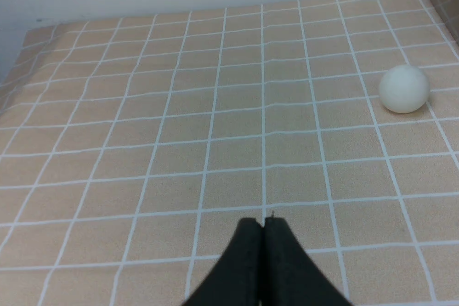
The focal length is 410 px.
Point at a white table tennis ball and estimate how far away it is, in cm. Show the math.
Pixel: (404, 86)
Opposite edges: (404, 65), (404, 113)
Apparent size = 113 − 65 = 48 px
Physical size ≈ 3.9 cm
Depth = focal length × physical size ÷ apparent size = 410 × 3.9 ÷ 48 = 33.3 cm
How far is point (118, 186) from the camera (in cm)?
33.0
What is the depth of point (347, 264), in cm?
25.6
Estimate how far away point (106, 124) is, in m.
0.393
